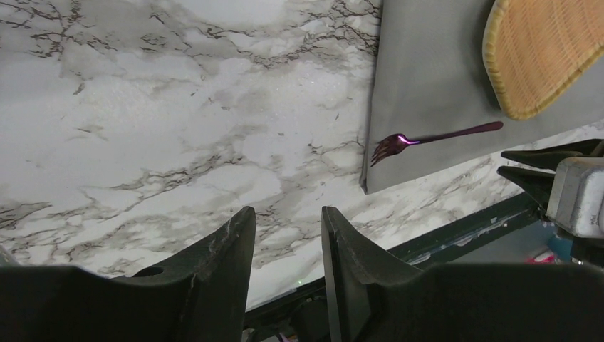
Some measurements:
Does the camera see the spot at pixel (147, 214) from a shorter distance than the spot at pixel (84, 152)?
No

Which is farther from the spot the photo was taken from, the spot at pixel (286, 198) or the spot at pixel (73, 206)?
The spot at pixel (286, 198)

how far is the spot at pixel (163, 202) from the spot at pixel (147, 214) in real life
1.6 cm

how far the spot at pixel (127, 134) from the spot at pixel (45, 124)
4.5 cm

